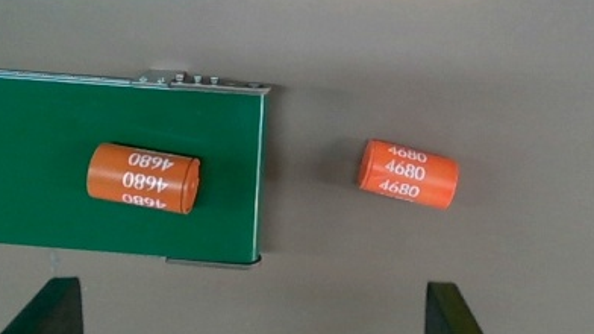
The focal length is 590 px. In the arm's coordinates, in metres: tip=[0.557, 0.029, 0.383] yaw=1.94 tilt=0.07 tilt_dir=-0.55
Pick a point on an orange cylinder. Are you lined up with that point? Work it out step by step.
Orange cylinder: at (131, 175)
Where the gripper would land: (305, 81)
Offset right in the image ≈ -0.139 m
Offset up in the image ≈ -0.062 m
Image right, in the arm's axes = (cos(yaw), sin(yaw)) = (cos(1.94), sin(1.94)) = (-0.361, 0.933)
Image up, in the arm's axes = (-sin(yaw), cos(yaw)) = (-0.933, -0.361)
Move = offset right * image right + offset up * image up = -0.139 * (-0.361, 0.933) + (-0.062) * (-0.933, -0.361) = (0.108, -0.107) m
Goal = tip + move = (0.557, 0.029) + (0.108, -0.107) = (0.665, -0.078) m
Length of the move = sqrt(0.108^2 + (-0.107)^2) = 0.152 m
Lined up (within 0.02 m)? 0.152 >= 0.02, so no
